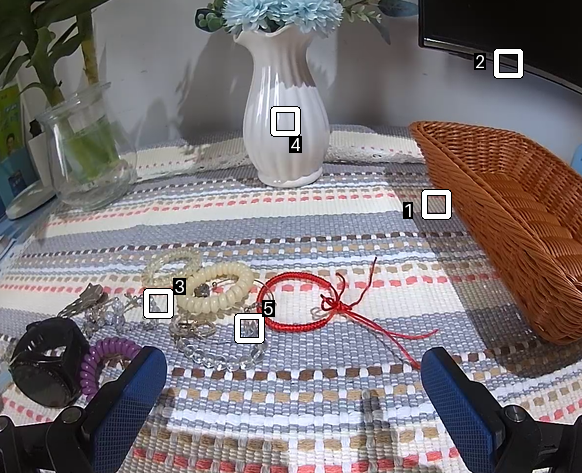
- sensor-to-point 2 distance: 10.0 inches
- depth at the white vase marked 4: 11.0 inches
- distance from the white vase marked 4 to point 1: 6.8 inches
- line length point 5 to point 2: 16.0 inches
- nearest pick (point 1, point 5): point 5
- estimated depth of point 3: 8.1 inches
